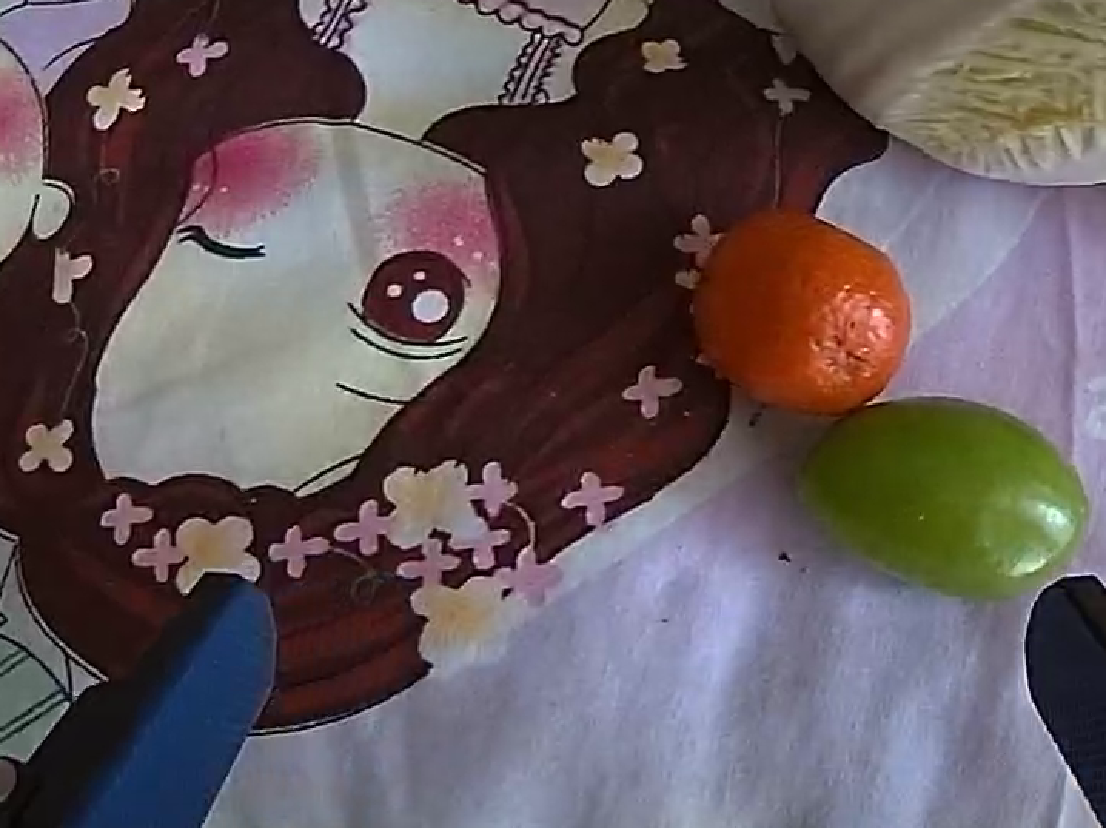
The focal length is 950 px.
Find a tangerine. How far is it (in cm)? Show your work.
Position in the image: (806, 314)
Endpoints: (703, 266), (898, 364)
Size in the image = √((898 − 703)² + (364 − 266)²) = 218 px
Real size ≈ 4.0 cm
Depth = focal length × real size ÷ size in the image = 950 × 4.0 ÷ 218 = 17.4 cm
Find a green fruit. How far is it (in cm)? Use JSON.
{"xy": [952, 496], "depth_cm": 15.5}
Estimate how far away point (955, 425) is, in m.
0.16
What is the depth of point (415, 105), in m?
0.20
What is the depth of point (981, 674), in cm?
17.2
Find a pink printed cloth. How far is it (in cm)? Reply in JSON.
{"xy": [199, 99], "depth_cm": 18.6}
